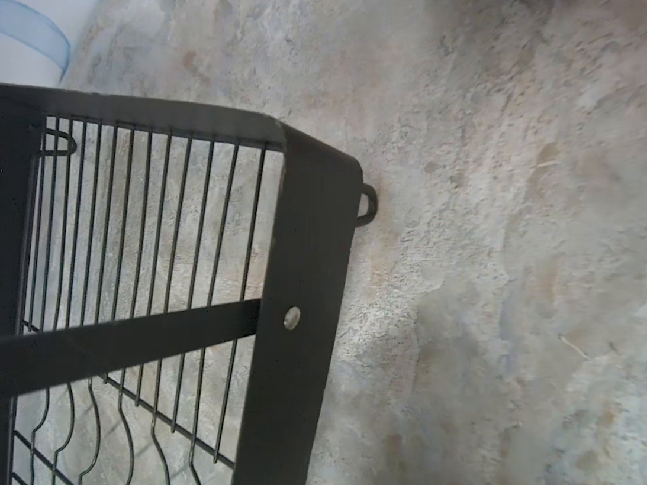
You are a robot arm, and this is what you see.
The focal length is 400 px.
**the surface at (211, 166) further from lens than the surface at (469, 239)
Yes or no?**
yes

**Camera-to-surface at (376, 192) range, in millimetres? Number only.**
190

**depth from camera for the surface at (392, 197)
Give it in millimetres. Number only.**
186

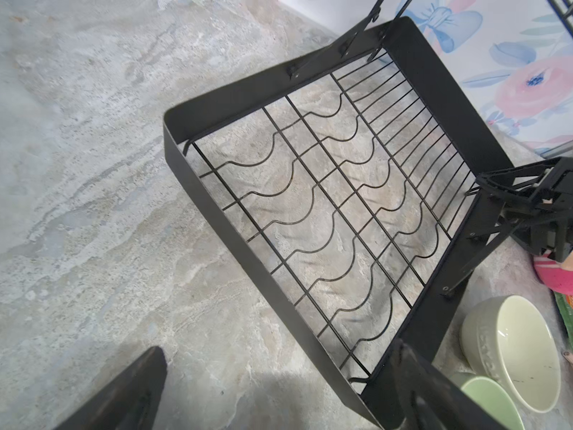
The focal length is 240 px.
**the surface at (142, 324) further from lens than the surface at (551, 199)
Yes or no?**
no

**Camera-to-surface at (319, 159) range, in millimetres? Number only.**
302

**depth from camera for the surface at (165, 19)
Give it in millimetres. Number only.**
280

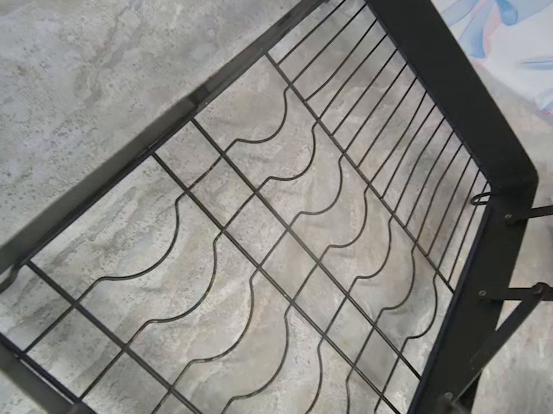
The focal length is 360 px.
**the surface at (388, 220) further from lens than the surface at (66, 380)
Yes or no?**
yes

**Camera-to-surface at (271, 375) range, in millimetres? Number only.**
261

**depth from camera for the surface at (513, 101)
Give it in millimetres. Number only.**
538

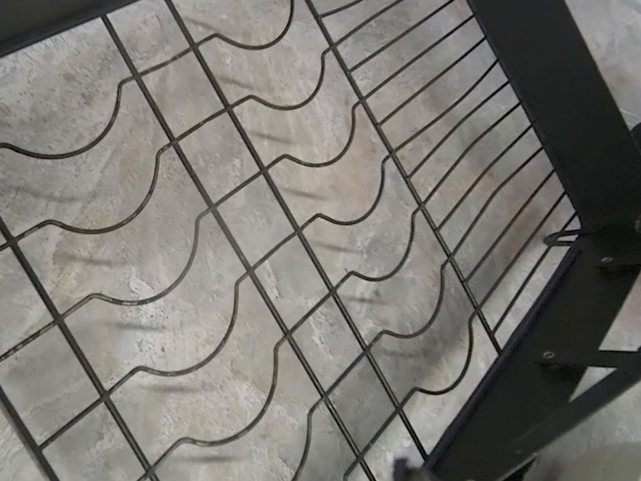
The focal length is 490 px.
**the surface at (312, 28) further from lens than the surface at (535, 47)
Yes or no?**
no

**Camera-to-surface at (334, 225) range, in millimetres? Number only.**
302

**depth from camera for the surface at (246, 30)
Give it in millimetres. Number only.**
281

